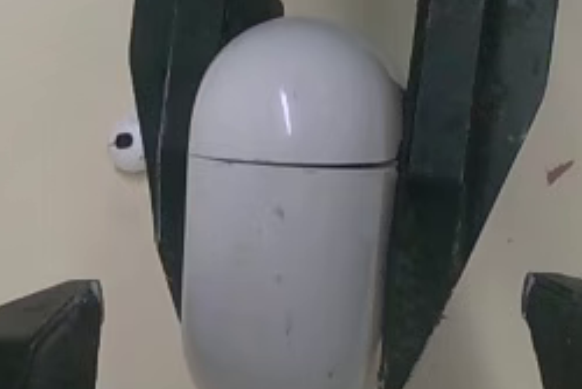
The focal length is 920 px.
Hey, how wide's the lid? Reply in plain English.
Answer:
To fit around the lid, the fingers should spread 0.022 m.
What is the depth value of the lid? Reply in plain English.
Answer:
Relative to the camera, the lid sits at a depth of 0.095 m.
